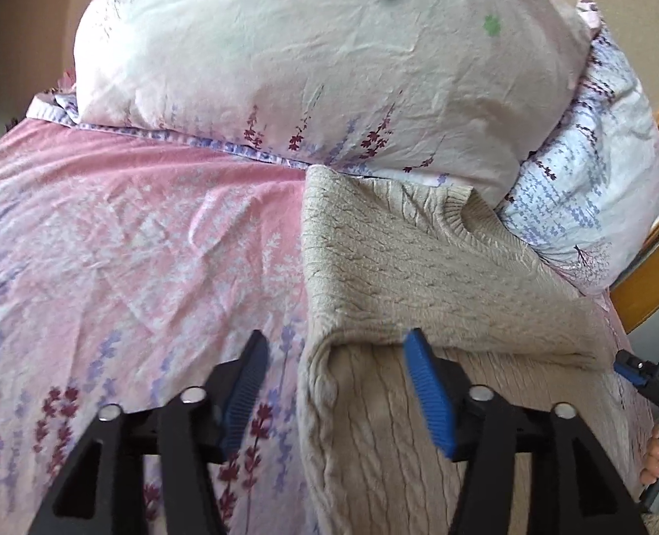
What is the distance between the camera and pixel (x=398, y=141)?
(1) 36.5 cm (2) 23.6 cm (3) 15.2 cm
2
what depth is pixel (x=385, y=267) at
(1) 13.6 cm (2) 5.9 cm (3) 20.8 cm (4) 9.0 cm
3
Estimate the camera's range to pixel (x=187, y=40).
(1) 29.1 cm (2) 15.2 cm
2
